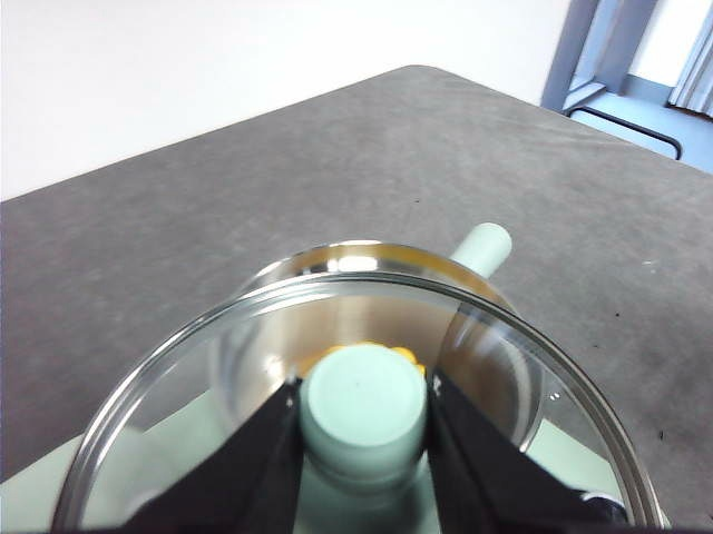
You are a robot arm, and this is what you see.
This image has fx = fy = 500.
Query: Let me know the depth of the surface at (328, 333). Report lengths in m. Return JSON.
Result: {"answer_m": 0.191}
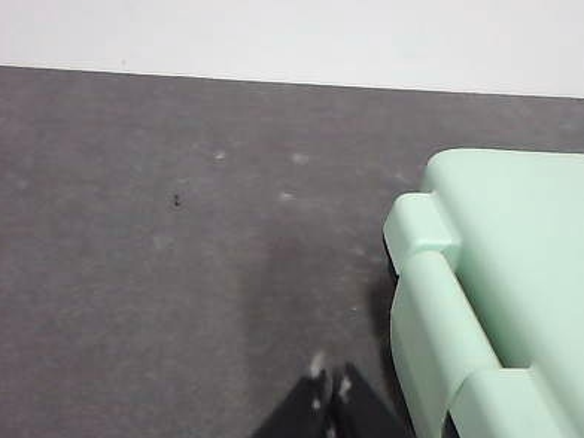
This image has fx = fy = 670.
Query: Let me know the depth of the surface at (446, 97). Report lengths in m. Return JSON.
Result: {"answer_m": 0.719}
